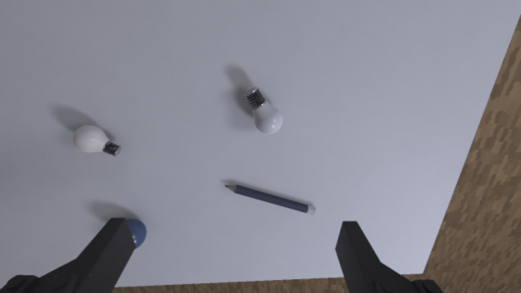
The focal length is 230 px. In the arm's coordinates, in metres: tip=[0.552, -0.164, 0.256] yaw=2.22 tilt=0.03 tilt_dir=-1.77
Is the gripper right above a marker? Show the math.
Marker: pixel (272, 198)
Spot straight below the gripper: (251, 113)
Error right in the image ≈ 0.027 m
Error up in the image ≈ -0.113 m
Image right, in the arm's axes = (cos(yaw), sin(yaw)) = (cos(2.22), sin(2.22)) = (-0.605, 0.797)
Image up, in the arm's axes = (-sin(yaw), cos(yaw)) = (-0.797, -0.605)
Move = error right * image right + error up * image up = 0.027 * (-0.605, 0.797) + (-0.113) * (-0.797, -0.605) = (0.074, 0.090) m
Goal = tip + move = (0.552, -0.164) + (0.074, 0.090) = (0.626, -0.074) m
Length of the move = sqrt(0.074^2 + 0.090^2) = 0.117 m
Lined up (within 0.02 m)? 0.117 >= 0.02, so no
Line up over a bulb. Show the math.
Bulb: pixel (263, 112)
Spot straight below the gripper: (251, 113)
Error right in the image ≈ 0.013 m
Error up in the image ≈ 0.010 m
Image right, in the arm's axes = (cos(yaw), sin(yaw)) = (cos(2.22), sin(2.22)) = (-0.605, 0.797)
Image up, in the arm's axes = (-sin(yaw), cos(yaw)) = (-0.797, -0.605)
Move = error right * image right + error up * image up = 0.013 * (-0.605, 0.797) + 0.010 * (-0.797, -0.605) = (-0.016, 0.004) m
Goal = tip + move = (0.552, -0.164) + (-0.016, 0.004) = (0.536, -0.160) m
Length of the move = sqrt((-0.016)^2 + 0.004^2) = 0.016 m
Lined up to begin with (within 0.02 m)? 0.016 < 0.02, so yes
